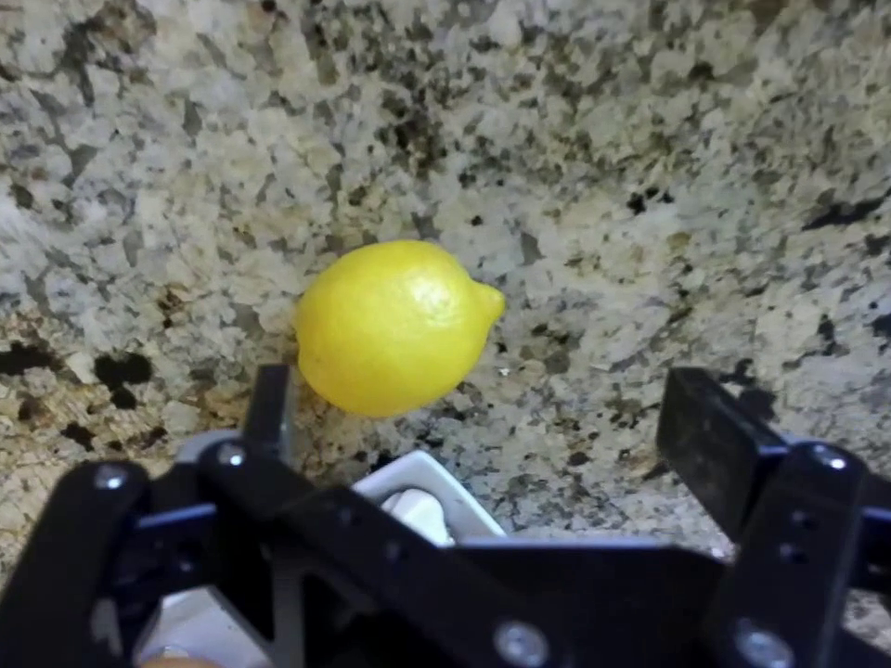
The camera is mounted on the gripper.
the lemon at 396,314 span across: 5.6 cm
the speckled granite at 71,179 depth estimate: 23.2 cm
